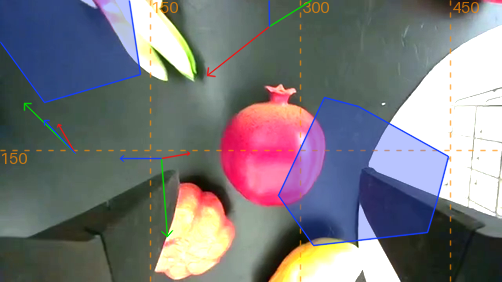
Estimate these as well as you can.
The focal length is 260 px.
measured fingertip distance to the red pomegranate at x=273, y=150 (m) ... 0.06
